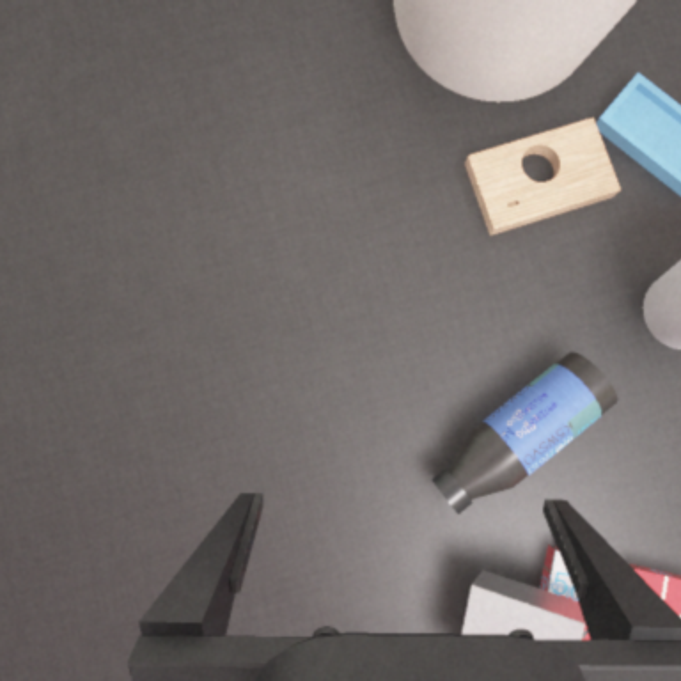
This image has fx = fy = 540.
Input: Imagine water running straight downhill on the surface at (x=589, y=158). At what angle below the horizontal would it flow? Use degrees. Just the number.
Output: 0
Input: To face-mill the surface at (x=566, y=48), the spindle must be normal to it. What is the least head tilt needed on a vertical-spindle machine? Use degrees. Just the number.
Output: 82
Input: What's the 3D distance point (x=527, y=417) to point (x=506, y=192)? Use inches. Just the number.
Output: 6.8
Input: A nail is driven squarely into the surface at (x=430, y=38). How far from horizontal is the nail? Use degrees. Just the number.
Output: 8
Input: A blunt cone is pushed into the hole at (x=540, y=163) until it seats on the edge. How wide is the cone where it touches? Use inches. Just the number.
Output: 1.2
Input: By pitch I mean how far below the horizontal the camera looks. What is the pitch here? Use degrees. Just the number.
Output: 83
